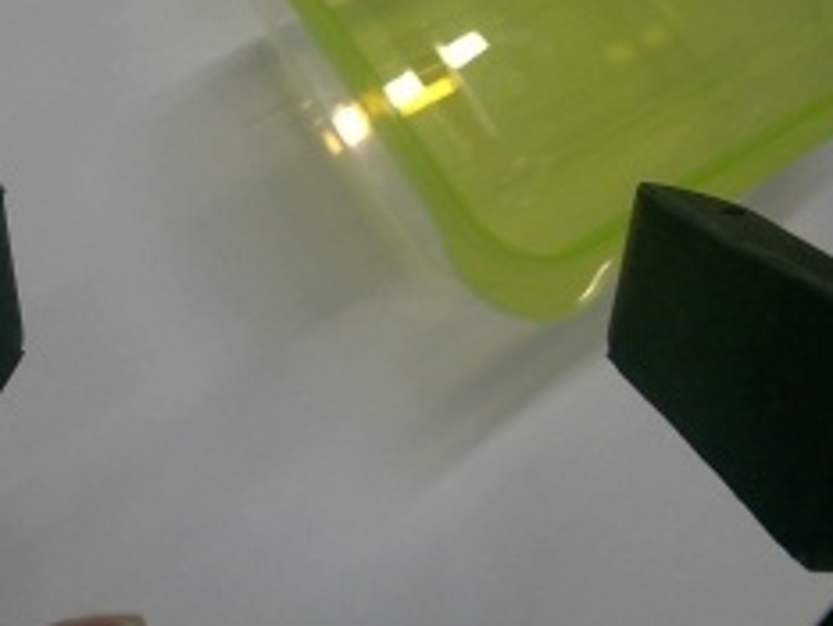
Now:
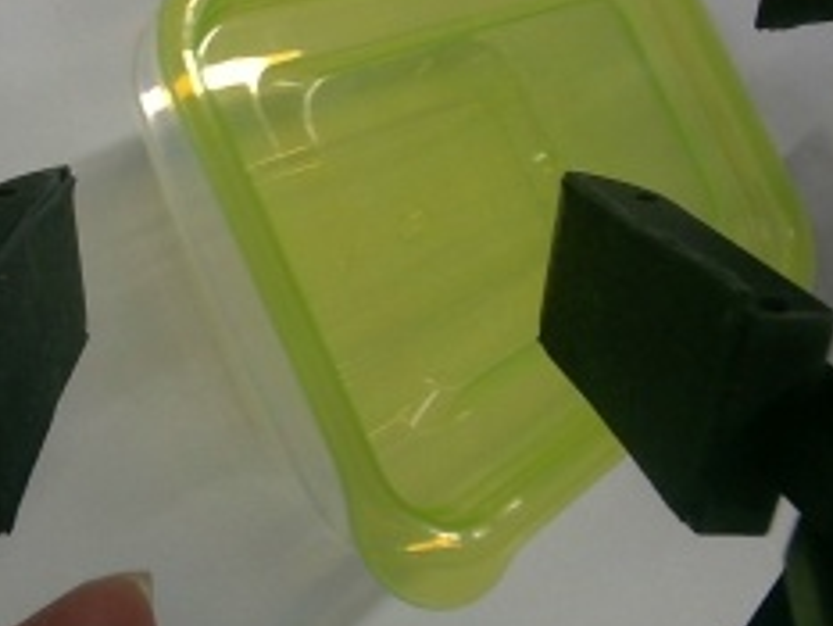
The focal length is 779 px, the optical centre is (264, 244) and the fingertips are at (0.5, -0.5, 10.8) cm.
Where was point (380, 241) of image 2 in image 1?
[489, 97]
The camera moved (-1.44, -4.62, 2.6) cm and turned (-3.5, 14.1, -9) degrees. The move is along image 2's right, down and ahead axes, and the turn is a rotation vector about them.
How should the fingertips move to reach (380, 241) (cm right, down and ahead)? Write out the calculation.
In image 1: (489, 97)
Lens distortion: small
Without the rotation = (489, 97) rotated by (3.5, -14.1, 9) degrees = (316, 76)
Disparity in y = 76 − 241 = -165 px
Pixels from centre = 76 − 244 = -168 px
Depth = (focal length × move down − pixels from centre × move ahead) ÷ disparity = (779 × (-4.62) − (-168) × 2.6) ÷ (-165) = (-3598.98 − (-436.8)) ÷ (-165) = -3162.18 ÷ (-165) = 19.2 cm
Right of the camera = (x − centre x) × depth ÷ focal length = (380 − 264) × 19.2 ÷ 779 = 2.9 cm
Down from the camera = (y − centre y) × depth ÷ focal length = (241 − 244) × 19.2 ÷ 779 = -0.1 cm
Offset = (right, down, depth) − fingertips = (2.9, -0.1, 19.2) − (0.5, -0.5, 10.8) = (2.4, 0.4, 8.4) cm
Between the fingers? no
